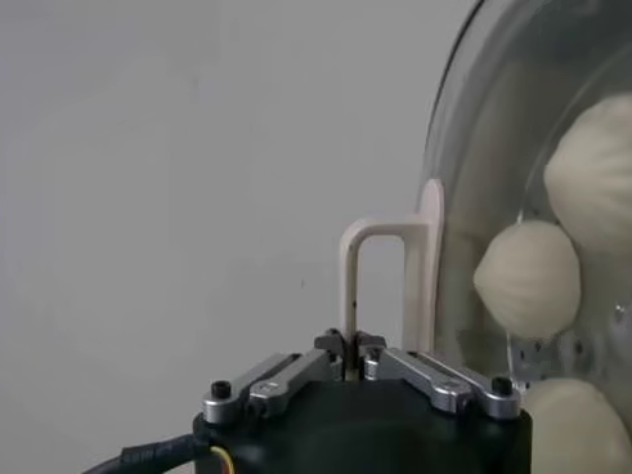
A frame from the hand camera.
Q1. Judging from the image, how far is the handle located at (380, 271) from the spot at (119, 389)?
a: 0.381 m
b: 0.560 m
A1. a: 0.381 m

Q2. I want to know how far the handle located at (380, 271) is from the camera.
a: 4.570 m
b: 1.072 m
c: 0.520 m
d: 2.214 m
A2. c: 0.520 m

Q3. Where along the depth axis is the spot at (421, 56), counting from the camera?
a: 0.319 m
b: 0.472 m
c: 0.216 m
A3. b: 0.472 m

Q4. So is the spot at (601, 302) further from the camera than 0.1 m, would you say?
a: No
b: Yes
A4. b: Yes

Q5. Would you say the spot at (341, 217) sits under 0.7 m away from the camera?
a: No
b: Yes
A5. b: Yes

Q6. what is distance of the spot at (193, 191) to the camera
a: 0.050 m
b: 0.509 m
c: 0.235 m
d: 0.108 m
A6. b: 0.509 m

